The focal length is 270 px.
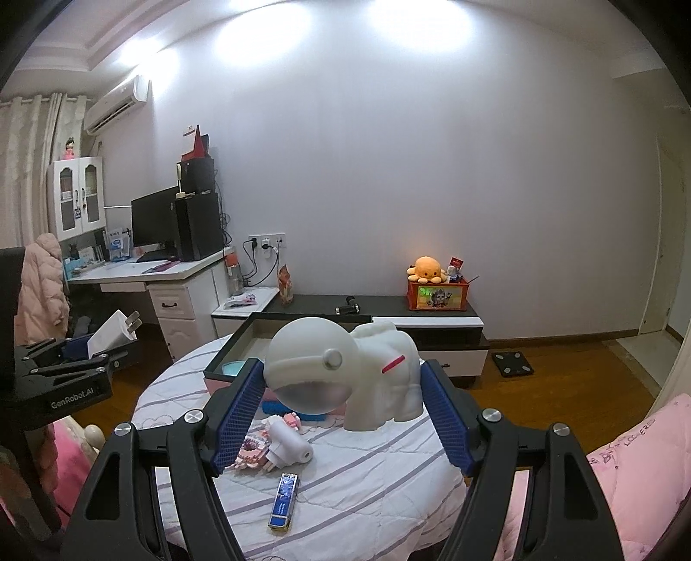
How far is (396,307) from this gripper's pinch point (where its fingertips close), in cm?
135.3

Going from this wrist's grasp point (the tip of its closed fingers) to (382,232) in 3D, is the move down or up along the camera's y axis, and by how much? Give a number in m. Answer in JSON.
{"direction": "up", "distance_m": 0.395}

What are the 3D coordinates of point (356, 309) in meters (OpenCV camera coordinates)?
(0.085, 0.071, 1.372)

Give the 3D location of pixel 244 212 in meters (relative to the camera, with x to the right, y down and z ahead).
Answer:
(-0.591, -0.513, 1.519)

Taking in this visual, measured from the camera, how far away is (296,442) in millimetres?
287

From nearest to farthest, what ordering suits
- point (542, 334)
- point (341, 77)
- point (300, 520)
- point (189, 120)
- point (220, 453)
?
1. point (220, 453)
2. point (300, 520)
3. point (341, 77)
4. point (189, 120)
5. point (542, 334)

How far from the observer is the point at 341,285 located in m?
1.624

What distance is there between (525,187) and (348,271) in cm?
126.0

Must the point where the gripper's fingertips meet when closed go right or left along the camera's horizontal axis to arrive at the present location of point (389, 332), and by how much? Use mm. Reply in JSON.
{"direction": "right", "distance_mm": 21}

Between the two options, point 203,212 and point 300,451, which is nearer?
point 300,451

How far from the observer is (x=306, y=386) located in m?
0.098

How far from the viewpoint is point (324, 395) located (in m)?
0.101

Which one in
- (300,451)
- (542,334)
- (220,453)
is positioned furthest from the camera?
(542,334)

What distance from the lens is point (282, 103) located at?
124.6cm

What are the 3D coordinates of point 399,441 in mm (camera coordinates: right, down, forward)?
(81, 200, 320)

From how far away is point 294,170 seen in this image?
1400 mm

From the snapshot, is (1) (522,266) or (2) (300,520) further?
(1) (522,266)

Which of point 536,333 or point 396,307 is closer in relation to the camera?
point 396,307

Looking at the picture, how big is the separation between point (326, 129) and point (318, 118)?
8.7 cm

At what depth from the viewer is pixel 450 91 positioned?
3.639 ft

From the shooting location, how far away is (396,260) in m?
1.532

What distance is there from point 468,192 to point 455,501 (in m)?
1.509

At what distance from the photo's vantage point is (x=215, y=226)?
1.434 metres

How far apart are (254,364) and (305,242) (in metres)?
1.497

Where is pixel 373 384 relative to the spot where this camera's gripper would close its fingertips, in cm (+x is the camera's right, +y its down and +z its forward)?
(1.3, 0.0, -2.4)

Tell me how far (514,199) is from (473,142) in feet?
1.393

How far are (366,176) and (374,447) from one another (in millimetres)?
1373
